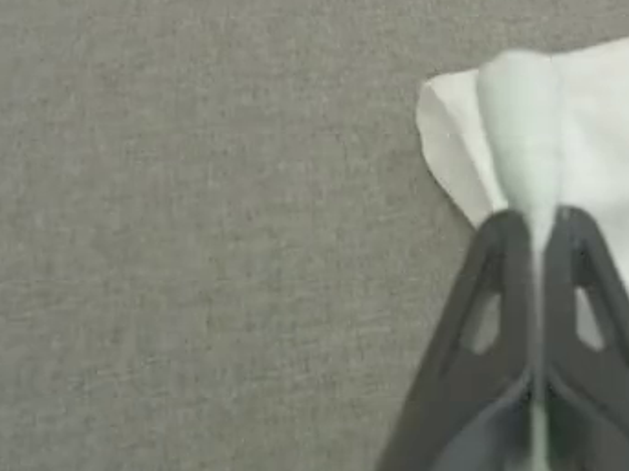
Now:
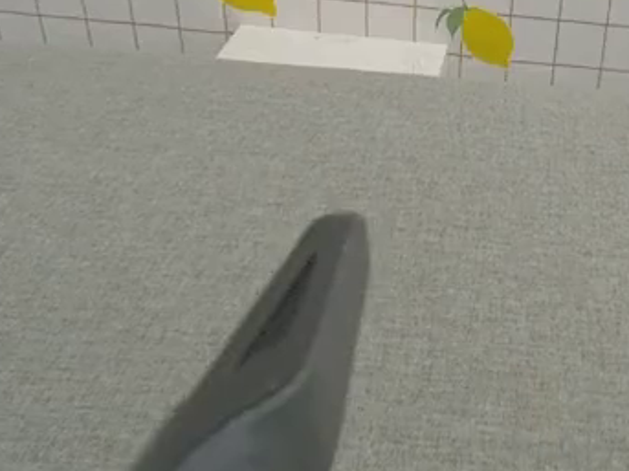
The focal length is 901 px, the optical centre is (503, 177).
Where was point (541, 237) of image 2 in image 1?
[375, 65]
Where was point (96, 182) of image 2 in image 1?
out of view
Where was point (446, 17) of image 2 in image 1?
out of view
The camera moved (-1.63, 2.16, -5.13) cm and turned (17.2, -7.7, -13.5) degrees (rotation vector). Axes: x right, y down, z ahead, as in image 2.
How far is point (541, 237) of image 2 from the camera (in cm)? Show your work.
In image 1: (375, 65)
Lens distortion: small
With the camera's turn undone = (375, 65) rotated by (-17.2, 7.7, 13.5) degrees = (494, 323)
Disparity in y = 323 - 237 = 86 px
Pixels from centre = 323 - 177 = 146 px
Depth = (focal length * move down - pixels from centre * move ahead) / disparity = (901 * 2.16 - 146 * (-5.13)) / 86 = (1946.16 - (-748.98)) / 86 = 2695.14 / 86 = 31.3 cm
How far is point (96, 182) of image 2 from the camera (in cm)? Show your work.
In image 1: out of view, so can't triangulate
Estimated depth: about 33.0 cm
